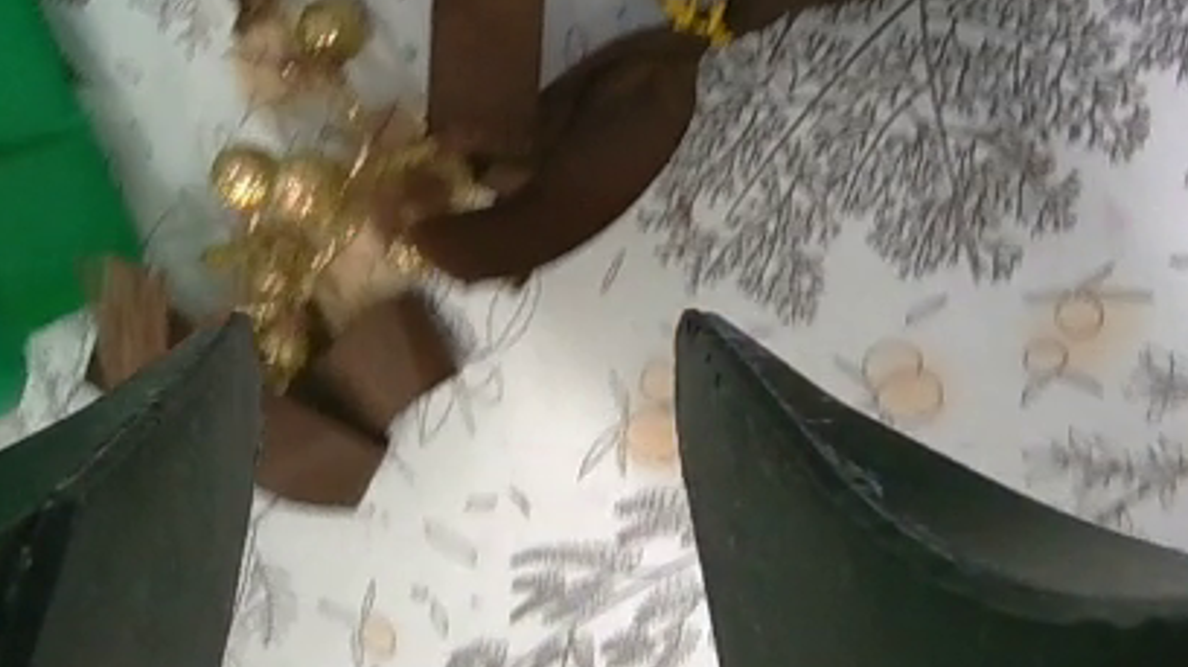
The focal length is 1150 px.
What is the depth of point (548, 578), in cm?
23.6
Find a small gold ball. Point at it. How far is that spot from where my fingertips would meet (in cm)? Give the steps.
Where the fingertips would meet: at (460, 347), depth ≈ 14.9 cm
Small gold ball: at (336, 24), depth ≈ 22.0 cm
Ahead = object depth − fingertip depth = 22.0 − 14.9 = 7.1 cm
Right of the fingertips ≈ -2.5 cm
Down from the fingertips ≈ -5.3 cm
Straight-line distance = √(ahead² + right² + down²) = √(7.1² + (-2.5)² + (-5.3)²) = 9.2 cm
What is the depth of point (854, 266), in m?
0.193
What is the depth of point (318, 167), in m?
0.199
